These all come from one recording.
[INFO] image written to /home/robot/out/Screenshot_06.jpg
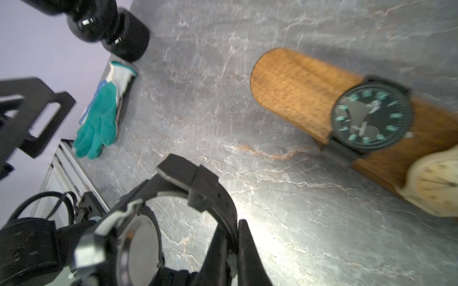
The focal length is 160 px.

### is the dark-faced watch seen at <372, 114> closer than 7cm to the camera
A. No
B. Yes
A

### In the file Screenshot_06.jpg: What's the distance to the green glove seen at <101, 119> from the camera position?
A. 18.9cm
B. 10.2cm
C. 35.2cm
C

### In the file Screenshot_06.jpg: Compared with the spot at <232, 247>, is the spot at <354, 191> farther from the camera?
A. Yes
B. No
A

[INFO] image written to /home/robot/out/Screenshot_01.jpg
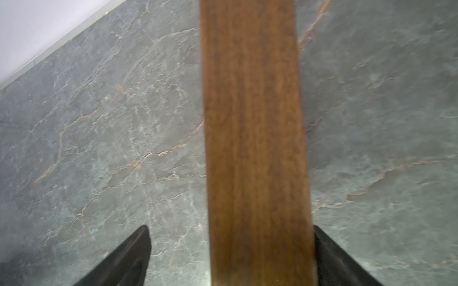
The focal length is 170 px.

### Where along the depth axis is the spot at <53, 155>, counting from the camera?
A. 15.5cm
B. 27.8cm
B

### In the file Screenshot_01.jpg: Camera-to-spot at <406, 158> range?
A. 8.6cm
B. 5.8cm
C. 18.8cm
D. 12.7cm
D

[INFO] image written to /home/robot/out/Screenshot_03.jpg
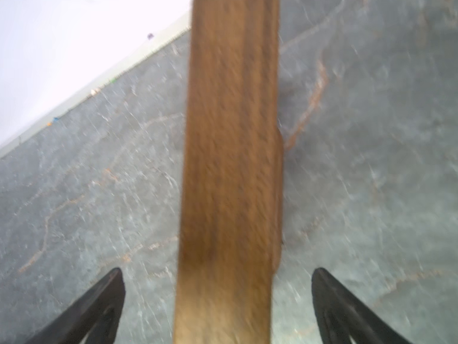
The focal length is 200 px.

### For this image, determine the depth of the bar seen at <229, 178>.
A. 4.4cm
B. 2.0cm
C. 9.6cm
C

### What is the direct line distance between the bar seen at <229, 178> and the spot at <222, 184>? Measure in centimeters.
0.4cm

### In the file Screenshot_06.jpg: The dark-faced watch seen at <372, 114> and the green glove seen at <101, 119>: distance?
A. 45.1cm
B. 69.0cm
A

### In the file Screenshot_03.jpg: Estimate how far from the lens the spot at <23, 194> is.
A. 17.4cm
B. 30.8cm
B

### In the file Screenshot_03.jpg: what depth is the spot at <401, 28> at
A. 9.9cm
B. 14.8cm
B

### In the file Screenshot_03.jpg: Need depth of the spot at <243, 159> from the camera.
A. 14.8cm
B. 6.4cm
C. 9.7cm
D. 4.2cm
C

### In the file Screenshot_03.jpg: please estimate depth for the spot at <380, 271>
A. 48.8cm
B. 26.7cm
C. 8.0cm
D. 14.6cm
D

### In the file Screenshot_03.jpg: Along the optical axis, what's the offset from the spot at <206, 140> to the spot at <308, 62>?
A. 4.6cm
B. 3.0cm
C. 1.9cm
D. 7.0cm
D

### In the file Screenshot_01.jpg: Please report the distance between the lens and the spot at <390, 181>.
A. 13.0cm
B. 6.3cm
A

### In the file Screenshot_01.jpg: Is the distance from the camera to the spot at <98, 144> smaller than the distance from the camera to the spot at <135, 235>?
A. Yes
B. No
B

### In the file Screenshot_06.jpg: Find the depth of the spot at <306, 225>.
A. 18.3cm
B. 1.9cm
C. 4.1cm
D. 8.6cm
A

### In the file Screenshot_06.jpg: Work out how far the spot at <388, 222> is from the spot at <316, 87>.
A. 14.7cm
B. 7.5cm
A

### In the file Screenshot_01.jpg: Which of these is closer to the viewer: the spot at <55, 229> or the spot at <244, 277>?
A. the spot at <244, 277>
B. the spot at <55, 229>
A

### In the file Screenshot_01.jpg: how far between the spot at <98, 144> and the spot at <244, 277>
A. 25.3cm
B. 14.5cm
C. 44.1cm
A

